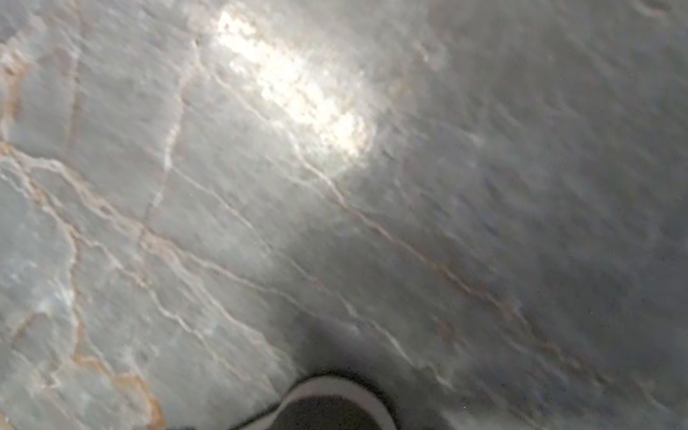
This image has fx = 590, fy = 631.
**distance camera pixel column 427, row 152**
9.4 centimeters.

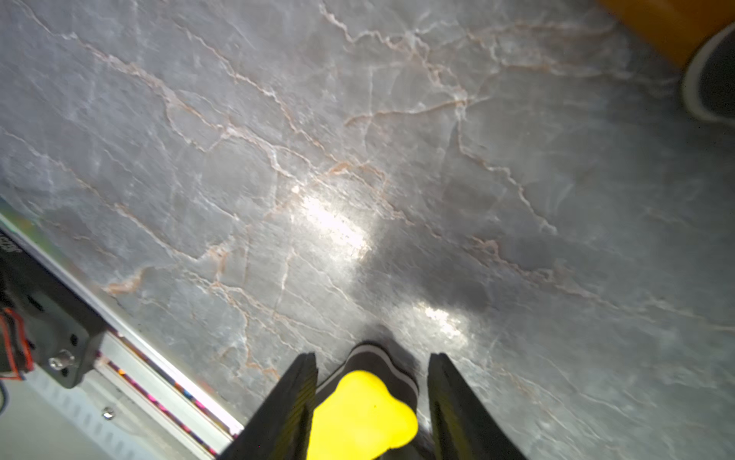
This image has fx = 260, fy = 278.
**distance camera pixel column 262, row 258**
13.1 centimeters.

